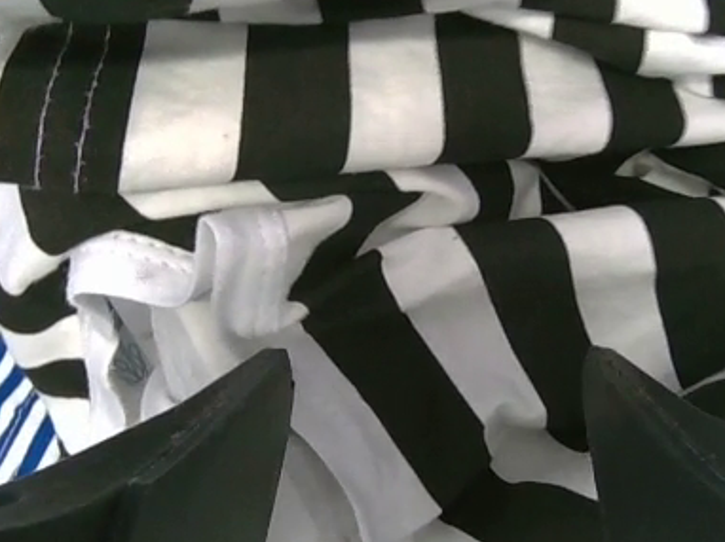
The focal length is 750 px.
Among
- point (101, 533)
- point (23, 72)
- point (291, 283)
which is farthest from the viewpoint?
point (291, 283)

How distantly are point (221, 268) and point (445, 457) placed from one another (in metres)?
0.063

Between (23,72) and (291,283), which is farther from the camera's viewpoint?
(291,283)

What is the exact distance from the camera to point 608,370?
0.419 ft

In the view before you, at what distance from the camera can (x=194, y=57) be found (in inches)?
5.29

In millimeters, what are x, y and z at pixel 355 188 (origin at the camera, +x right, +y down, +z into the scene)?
(-1, -16, 147)

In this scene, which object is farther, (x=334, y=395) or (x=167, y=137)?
(x=334, y=395)

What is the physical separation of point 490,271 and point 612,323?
3.3 cm

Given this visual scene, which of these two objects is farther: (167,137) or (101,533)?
(167,137)

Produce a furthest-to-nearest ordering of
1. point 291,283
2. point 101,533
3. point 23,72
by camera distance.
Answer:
point 291,283 → point 23,72 → point 101,533

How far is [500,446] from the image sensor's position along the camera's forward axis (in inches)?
6.55

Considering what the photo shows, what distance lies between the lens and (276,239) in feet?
0.463

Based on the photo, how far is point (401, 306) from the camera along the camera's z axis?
155 millimetres

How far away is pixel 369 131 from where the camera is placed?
13.9cm

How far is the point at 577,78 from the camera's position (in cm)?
15.0

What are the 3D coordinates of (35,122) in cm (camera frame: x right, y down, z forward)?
(-5.3, -2.4, 12.8)

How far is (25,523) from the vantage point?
0.210 feet

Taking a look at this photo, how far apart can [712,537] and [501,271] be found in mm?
85

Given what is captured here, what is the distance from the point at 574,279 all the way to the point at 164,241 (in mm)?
85

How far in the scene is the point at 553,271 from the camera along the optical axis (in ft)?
0.520

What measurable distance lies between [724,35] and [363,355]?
0.103 meters

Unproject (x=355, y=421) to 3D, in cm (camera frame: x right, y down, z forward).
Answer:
(-0.1, 3.1, 15.6)
